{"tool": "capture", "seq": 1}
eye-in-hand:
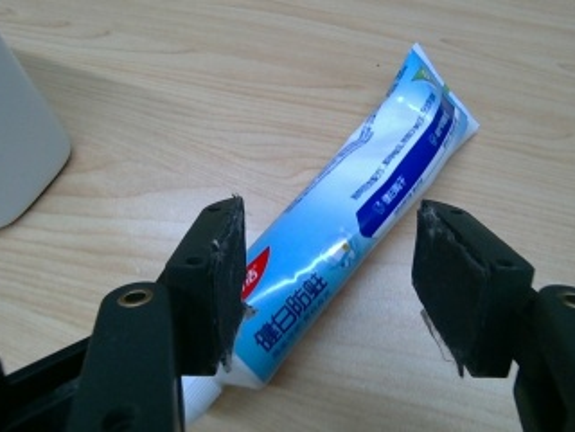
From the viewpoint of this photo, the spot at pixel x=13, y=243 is 18.9 cm away.
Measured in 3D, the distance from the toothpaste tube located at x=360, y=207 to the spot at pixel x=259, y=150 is 8.1 cm.
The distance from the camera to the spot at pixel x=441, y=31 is 26.3 cm.
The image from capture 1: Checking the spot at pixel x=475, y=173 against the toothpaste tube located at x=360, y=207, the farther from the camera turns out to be the spot at pixel x=475, y=173.
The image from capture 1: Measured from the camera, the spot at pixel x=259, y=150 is 21.4 cm away.
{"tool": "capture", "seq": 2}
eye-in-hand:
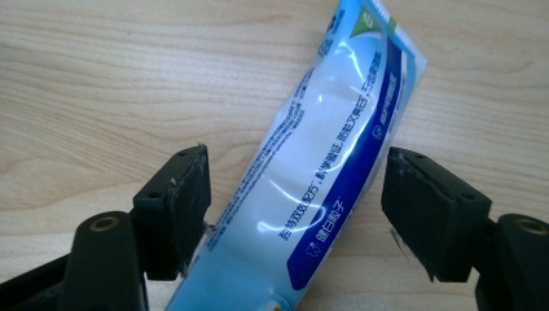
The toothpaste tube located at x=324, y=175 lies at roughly 9.9 cm from the camera.
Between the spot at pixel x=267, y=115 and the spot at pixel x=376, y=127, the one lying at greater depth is the spot at pixel x=267, y=115.
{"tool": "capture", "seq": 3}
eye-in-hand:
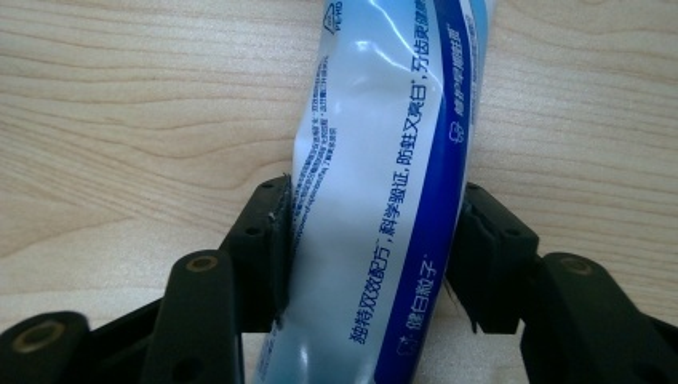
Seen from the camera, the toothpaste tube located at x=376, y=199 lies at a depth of 7.1 cm.
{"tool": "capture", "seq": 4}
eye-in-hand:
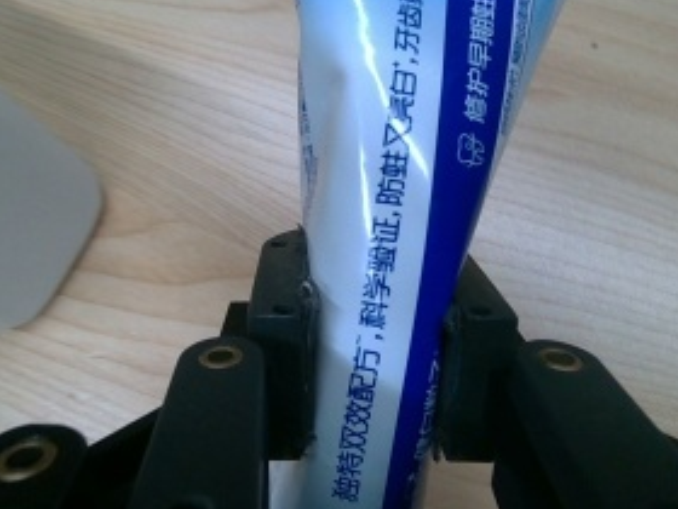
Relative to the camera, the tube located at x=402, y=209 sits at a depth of 7.2 cm.
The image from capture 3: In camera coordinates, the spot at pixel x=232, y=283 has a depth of 6.2 cm.
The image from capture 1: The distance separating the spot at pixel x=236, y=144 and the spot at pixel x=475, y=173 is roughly 12.8 cm.
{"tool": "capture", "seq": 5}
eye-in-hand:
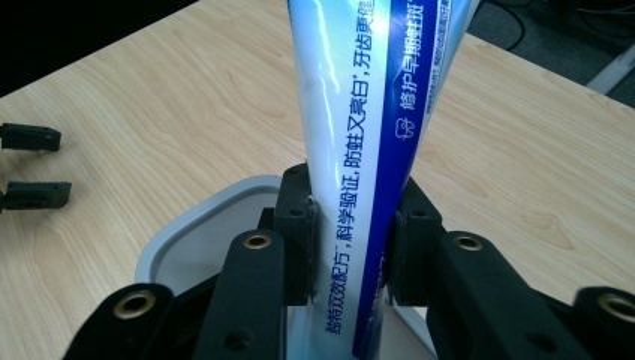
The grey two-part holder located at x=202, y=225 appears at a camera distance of 14.1 cm.
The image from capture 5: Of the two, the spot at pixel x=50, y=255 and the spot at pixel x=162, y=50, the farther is the spot at pixel x=162, y=50.
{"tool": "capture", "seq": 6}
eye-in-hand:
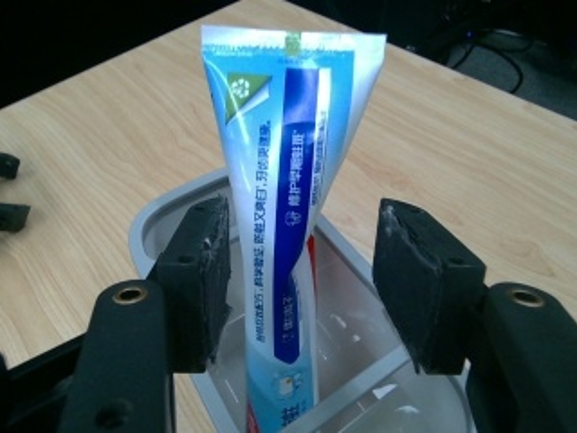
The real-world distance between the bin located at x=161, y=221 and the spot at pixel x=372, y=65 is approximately 11.1 cm.
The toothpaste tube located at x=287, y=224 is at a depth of 12.8 cm.
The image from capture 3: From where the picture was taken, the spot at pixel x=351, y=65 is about 7.5 cm away.
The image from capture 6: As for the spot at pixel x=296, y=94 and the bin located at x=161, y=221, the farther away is the bin located at x=161, y=221.
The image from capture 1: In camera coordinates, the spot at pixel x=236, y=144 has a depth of 21.6 cm.
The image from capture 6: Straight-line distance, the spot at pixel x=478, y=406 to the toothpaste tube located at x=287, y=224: 7.4 cm.
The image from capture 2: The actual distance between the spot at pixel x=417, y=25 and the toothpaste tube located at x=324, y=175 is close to 9.9 cm.
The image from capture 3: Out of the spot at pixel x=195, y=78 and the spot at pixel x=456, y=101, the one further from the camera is the spot at pixel x=195, y=78.
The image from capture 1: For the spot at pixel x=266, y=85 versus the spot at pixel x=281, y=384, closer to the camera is the spot at pixel x=281, y=384.
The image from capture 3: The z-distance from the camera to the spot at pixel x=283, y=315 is 7.7 cm.
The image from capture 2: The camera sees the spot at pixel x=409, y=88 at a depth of 10.3 cm.
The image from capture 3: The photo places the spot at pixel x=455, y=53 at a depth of 7.0 cm.
